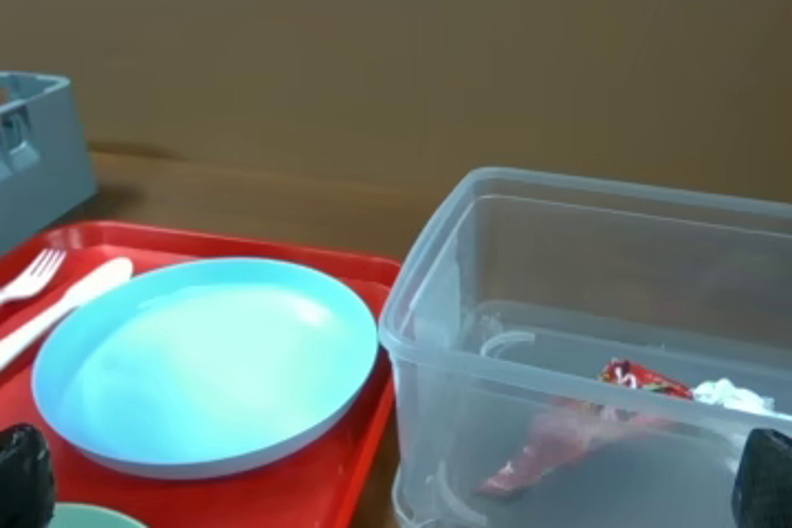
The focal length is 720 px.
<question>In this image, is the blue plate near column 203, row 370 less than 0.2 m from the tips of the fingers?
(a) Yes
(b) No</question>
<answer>b</answer>
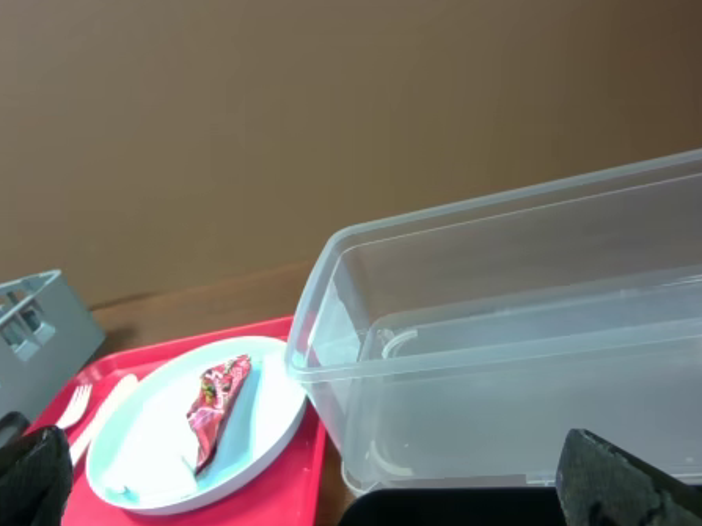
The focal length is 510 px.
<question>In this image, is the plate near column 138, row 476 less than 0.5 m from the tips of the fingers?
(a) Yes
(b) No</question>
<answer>a</answer>
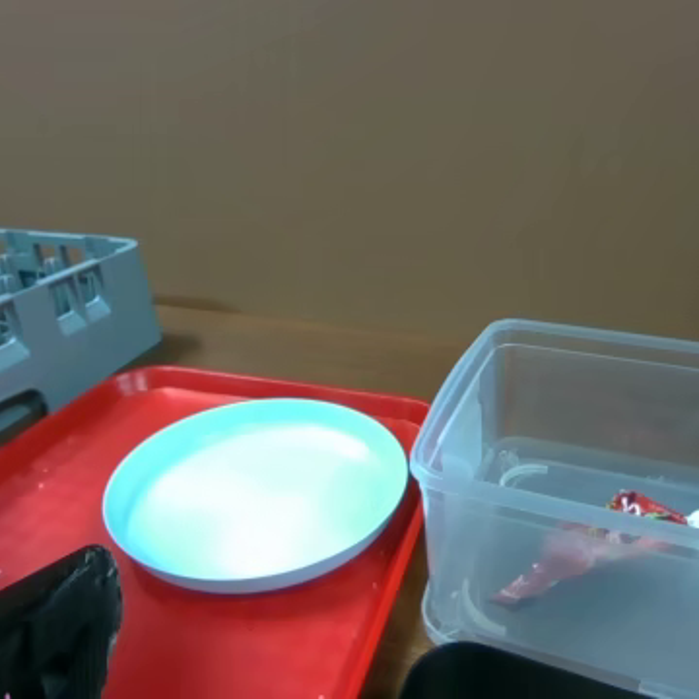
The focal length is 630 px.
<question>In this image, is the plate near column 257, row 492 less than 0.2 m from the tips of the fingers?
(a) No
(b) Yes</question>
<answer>a</answer>
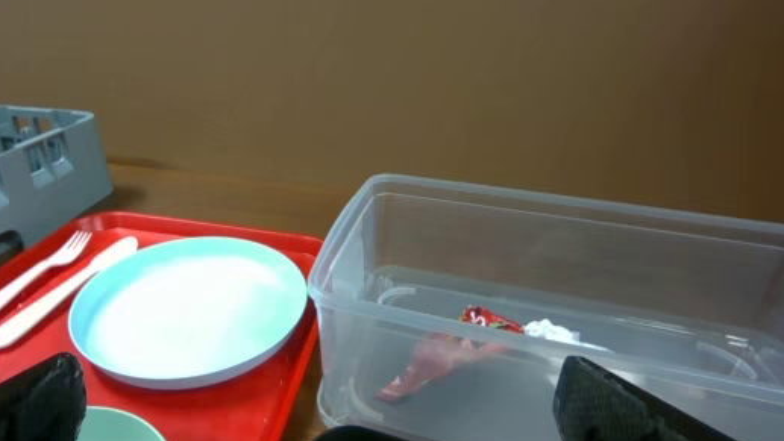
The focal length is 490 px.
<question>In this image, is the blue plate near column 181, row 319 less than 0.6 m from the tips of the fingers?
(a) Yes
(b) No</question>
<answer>a</answer>
